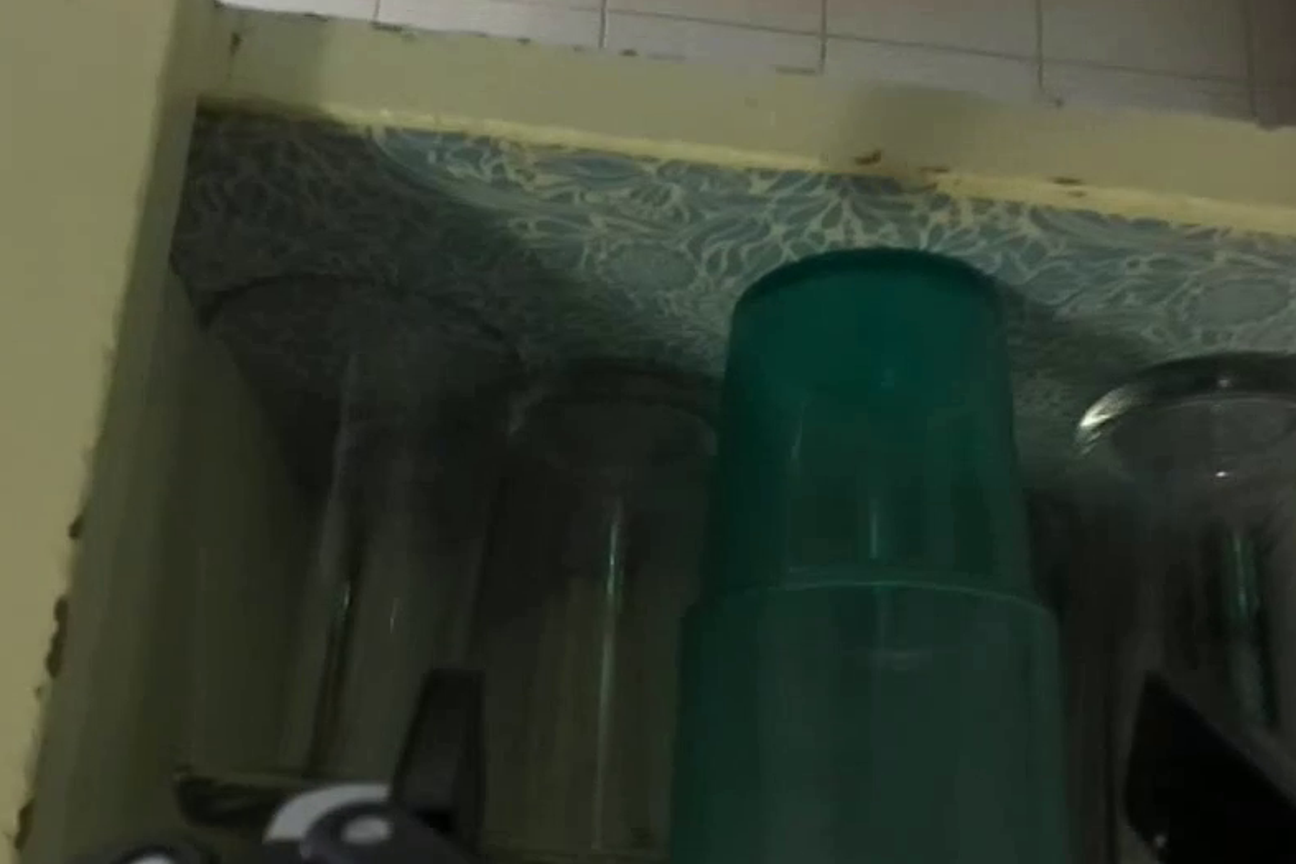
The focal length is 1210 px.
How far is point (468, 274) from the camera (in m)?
0.29
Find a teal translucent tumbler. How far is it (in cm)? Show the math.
Pixel: (868, 739)
Edge pixels: (706, 566), (1031, 584)
Size in pixels = √((1031 - 706)² + (584 - 566)²) = 325 px
Actual size ≈ 6.7 cm
Depth = focal length × actual size / size in pixels = 1210 × 6.7 / 325 = 24.9 cm
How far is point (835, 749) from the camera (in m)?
0.23
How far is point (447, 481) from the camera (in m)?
0.34
